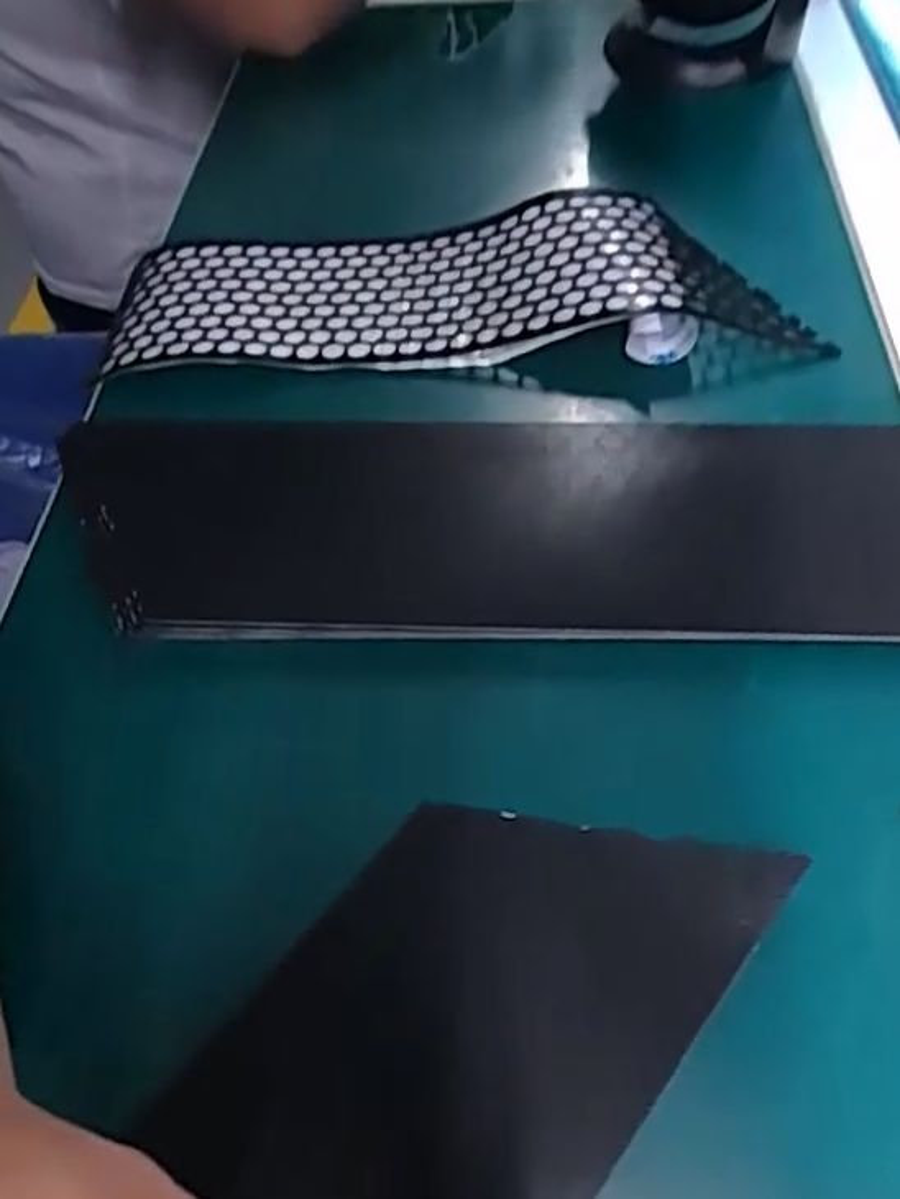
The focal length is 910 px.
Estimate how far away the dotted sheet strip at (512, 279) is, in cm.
41.7
